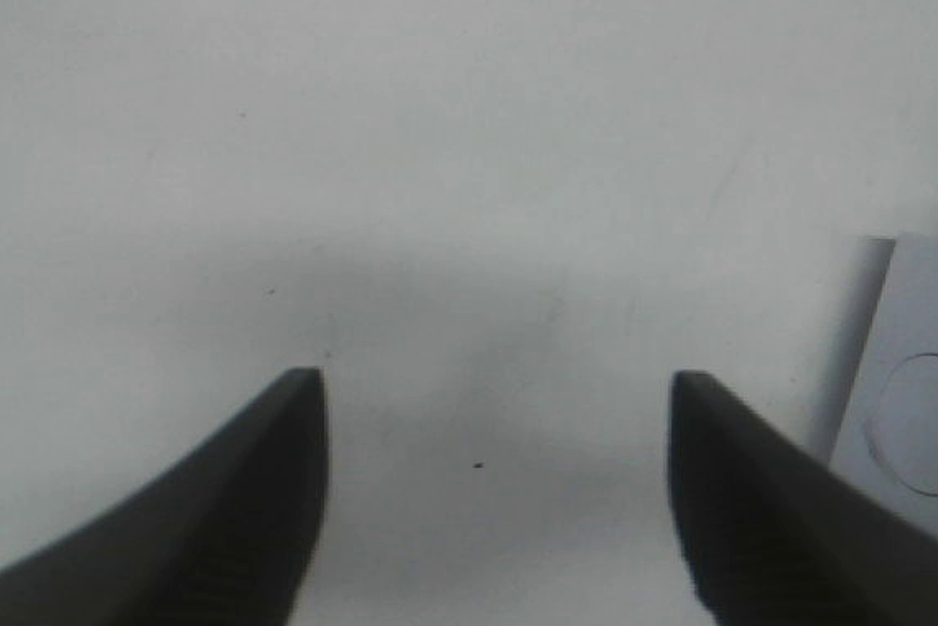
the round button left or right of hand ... right
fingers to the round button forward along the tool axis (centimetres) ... 7
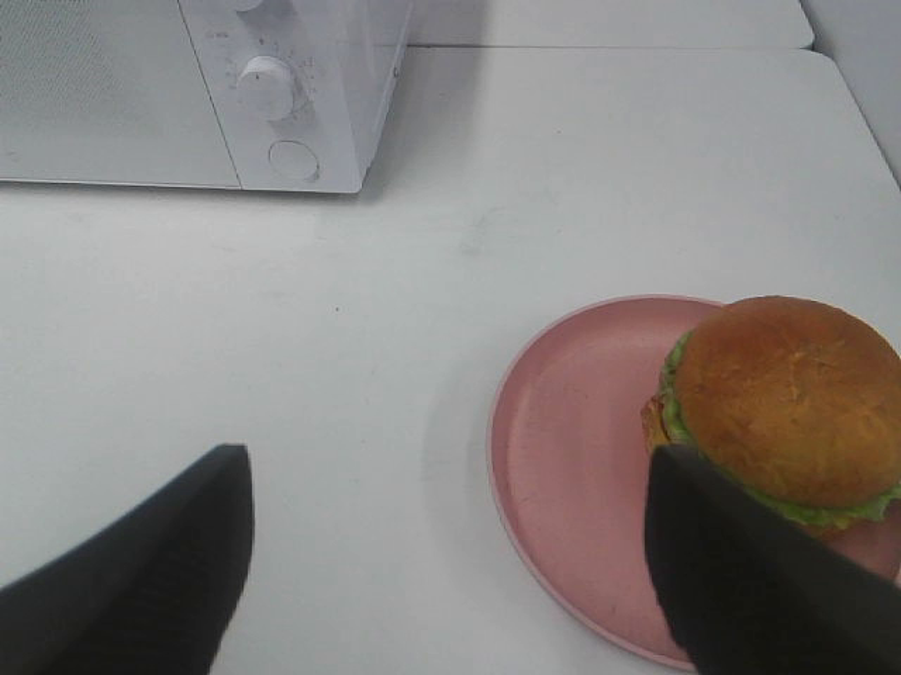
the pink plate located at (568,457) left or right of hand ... right
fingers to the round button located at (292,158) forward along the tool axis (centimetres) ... 41
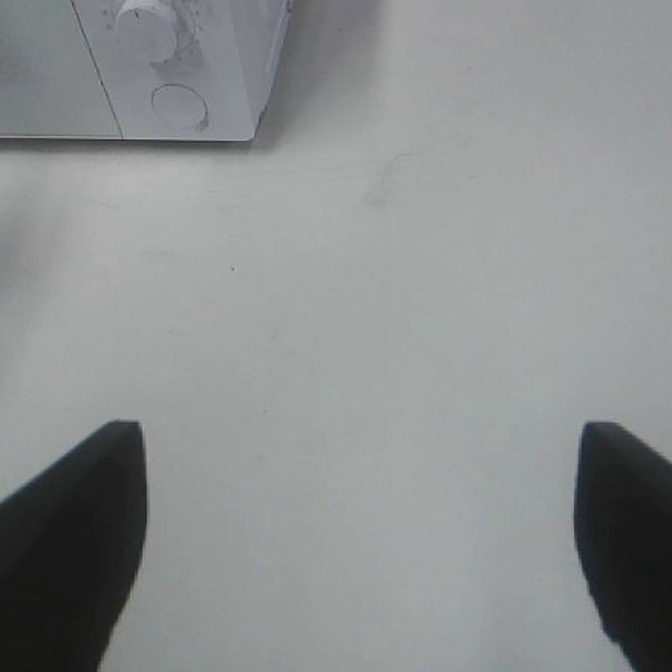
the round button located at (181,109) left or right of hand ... left
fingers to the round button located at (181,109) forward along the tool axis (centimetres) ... 41
